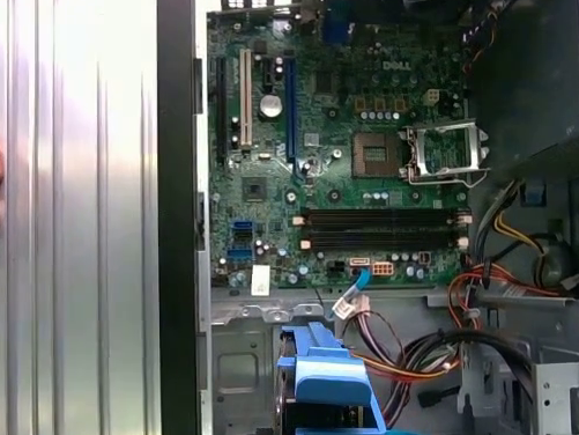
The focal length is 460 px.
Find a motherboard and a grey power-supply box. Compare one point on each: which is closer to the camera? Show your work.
Motherboard: pixel (316, 201), depth: about 40.7 cm
Grey power-supply box: pixel (564, 82), depth: about 29.8 cm
Depths: 29.8 < 40.7
Answer: grey power-supply box
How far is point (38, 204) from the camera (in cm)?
40.7
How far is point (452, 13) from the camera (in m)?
0.360
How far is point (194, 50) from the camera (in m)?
0.249
